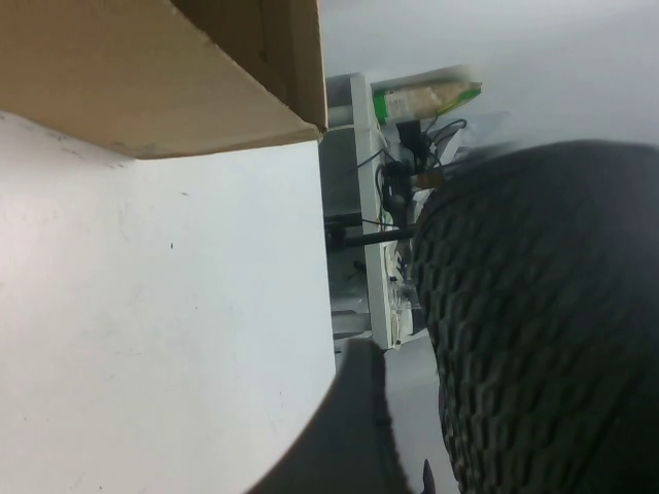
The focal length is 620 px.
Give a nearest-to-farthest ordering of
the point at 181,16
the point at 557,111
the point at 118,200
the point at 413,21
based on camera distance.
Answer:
the point at 181,16 → the point at 118,200 → the point at 413,21 → the point at 557,111

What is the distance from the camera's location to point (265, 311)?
596mm

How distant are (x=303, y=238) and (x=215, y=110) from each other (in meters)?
0.444

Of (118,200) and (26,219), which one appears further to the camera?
(118,200)

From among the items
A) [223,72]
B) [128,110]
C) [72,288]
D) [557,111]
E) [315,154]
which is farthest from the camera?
[557,111]

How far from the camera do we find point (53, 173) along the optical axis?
32.7 cm

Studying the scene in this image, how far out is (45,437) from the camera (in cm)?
30.2

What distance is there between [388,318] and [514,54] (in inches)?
24.08

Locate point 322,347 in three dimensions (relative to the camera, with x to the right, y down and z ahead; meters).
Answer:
(-0.004, 0.107, 0.774)

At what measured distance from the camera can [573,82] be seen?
4.910 feet

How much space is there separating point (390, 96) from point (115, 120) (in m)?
1.230

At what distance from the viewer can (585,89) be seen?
1541mm

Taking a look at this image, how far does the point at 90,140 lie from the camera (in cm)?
34.9

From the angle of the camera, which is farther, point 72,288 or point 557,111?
point 557,111

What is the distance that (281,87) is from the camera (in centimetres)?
36.5

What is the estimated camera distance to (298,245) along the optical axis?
2.362 ft

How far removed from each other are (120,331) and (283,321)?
288 mm

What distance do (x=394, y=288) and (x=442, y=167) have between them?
0.539 metres

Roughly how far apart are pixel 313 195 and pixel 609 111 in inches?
49.40

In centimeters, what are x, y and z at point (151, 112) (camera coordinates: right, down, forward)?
(-8.3, -7.1, 30.0)

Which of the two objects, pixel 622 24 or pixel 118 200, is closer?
pixel 118 200

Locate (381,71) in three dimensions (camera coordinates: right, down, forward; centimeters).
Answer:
(12.0, -40.9, 135.1)

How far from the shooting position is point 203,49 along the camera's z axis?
23.0cm
